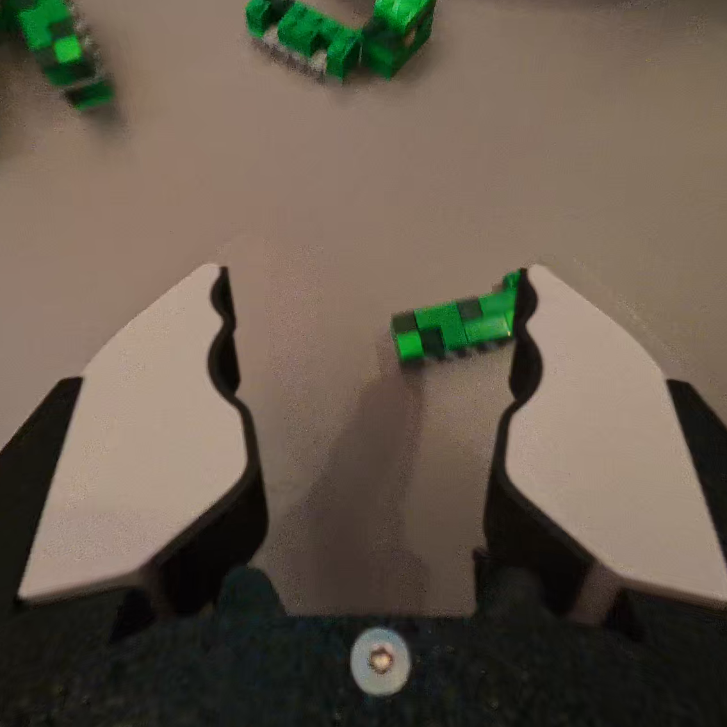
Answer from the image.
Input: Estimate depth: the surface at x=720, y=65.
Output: Its depth is about 8.9 inches.
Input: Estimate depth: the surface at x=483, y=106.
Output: Its depth is about 8.5 inches.
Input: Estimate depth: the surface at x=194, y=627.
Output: Its depth is about 2.2 inches.
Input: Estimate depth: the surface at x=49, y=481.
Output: Its depth is about 2.9 inches.
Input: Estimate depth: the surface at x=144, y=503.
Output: Its depth is about 2.8 inches.
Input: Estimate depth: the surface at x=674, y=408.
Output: Its depth is about 3.3 inches.
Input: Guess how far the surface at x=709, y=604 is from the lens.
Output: It's about 2.4 inches away.
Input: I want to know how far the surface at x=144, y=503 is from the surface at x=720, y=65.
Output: Roughly 11.8 inches.
